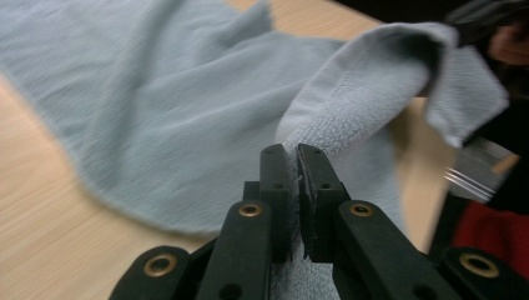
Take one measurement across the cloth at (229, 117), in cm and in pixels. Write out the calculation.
Real span: about 39.7 cm
Opposite edges: (41, 117), (489, 117)
Apparent span = 489 - 41 = 448 px
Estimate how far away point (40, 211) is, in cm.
17.5
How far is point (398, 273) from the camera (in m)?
0.051
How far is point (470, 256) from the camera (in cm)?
5.8
